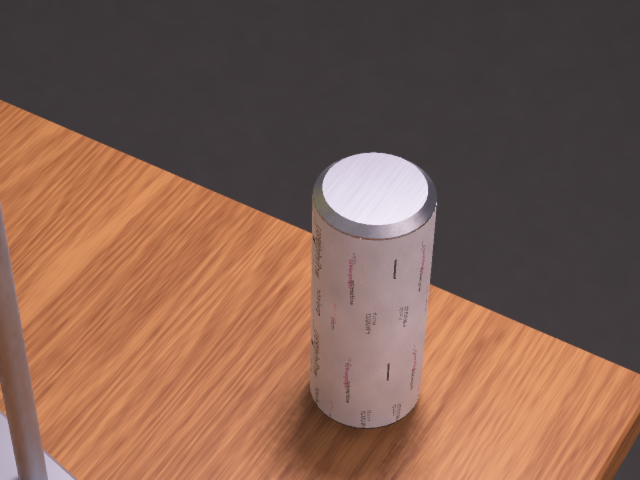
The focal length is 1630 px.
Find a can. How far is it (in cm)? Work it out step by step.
Location: (370, 287)
Endpoints: (311, 290), (428, 291)
Span in pixels = sqrt((428 - 311)^2 + (291 - 290)^2) = 117 px
Physical span ≈ 5.2 cm
Distance from the camera = focal length * physical span / span in pixels = 1630 * 5.2 / 117 = 72.4 cm
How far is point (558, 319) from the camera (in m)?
1.771
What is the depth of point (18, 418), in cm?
69.1
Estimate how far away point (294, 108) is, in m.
2.015
